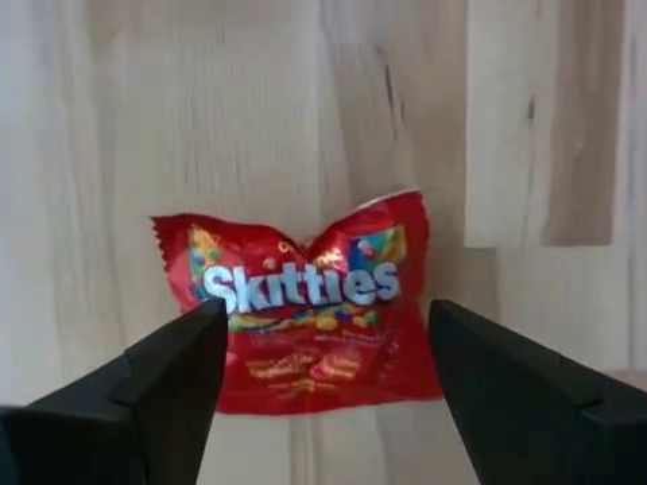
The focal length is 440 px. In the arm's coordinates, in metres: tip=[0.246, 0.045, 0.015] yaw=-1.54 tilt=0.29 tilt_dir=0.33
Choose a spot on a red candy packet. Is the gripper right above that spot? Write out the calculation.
Red candy packet: at (328, 341)
Going straight down, the gripper lands at: (334, 315)
Error right in the picture ≈ -0.002 m
Error up in the picture ≈ -0.008 m
Picture right, in the arm's axes = (cos(yaw), sin(yaw)) = (cos(-1.54), sin(-1.54)) = (0.031, -1.000)
Picture up, in the arm's axes = (-sin(yaw), cos(yaw)) = (1.000, 0.031)
Move = error right * picture right + error up * picture up = -0.002 * (0.031, -1.000) + (-0.008) * (1.000, 0.031) = (-0.008, 0.002) m
New position = tip + move = (0.246, 0.045) + (-0.008, 0.002) = (0.238, 0.047) m
Distance to move = sqrt((-0.008)^2 + 0.002^2) = 0.008 m
Lined up (within 0.02 m)? 0.008 < 0.02, so yes
